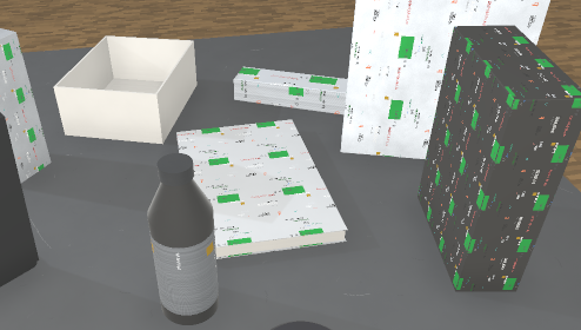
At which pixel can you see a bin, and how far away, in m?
[127,74], 0.949 m

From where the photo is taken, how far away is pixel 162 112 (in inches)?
30.62

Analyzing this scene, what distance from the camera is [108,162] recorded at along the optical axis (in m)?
0.748

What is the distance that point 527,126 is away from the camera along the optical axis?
1.543 feet

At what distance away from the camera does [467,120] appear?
54.9cm

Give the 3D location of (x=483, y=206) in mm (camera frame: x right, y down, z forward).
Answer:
(171, 38, 516)

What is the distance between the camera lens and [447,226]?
601 millimetres

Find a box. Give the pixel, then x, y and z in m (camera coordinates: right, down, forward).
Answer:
(423, 14), at (0.152, -0.173, 0.667)

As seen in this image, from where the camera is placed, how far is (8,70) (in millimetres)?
638

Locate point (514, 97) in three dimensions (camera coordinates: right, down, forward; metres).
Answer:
(0.174, -0.053, 0.459)

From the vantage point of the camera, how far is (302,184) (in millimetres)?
691

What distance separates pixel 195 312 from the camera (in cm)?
51.7
